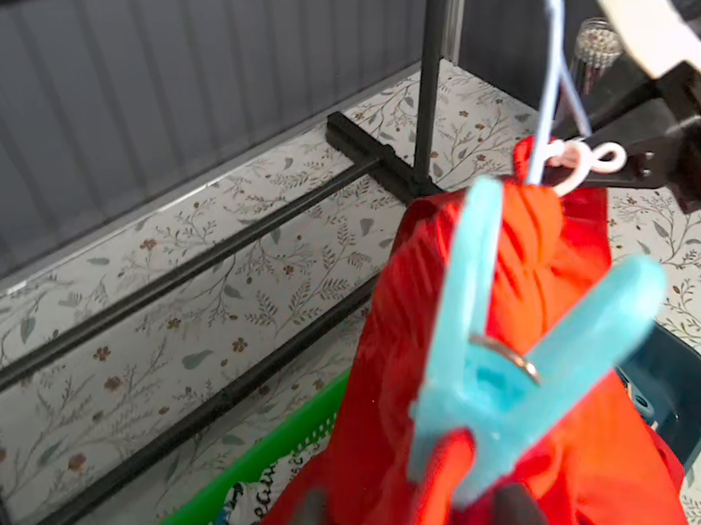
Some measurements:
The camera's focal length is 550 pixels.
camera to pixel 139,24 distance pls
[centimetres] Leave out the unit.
64.0
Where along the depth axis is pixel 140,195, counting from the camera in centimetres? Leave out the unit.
78.0
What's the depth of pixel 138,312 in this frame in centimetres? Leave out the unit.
65.6
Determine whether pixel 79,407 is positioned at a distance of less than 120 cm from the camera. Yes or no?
yes
